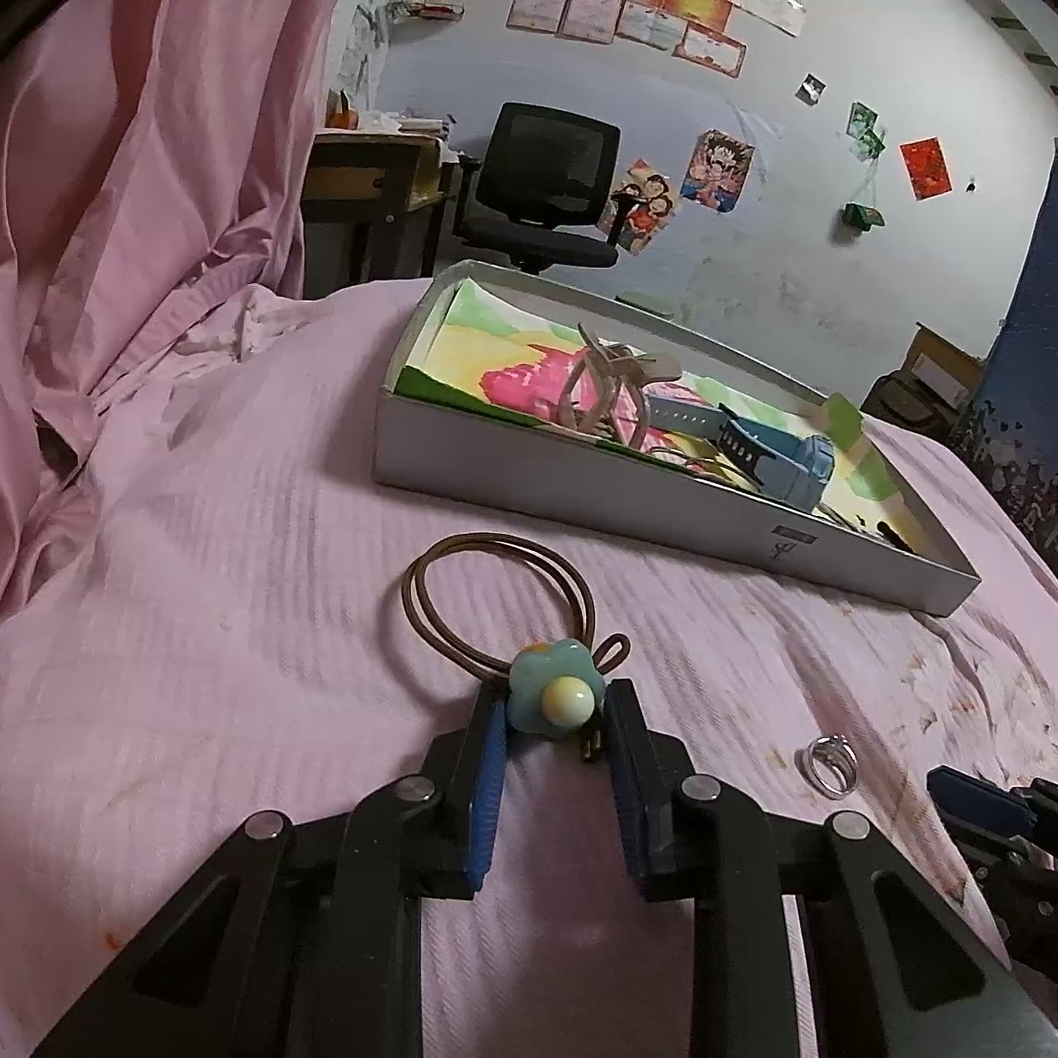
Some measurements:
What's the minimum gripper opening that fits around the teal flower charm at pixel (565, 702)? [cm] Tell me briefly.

Maybe 2.1 cm.

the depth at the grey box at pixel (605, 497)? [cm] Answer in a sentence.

It's 17.0 cm away.

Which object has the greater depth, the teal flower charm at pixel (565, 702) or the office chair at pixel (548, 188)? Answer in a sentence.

The office chair is farther.

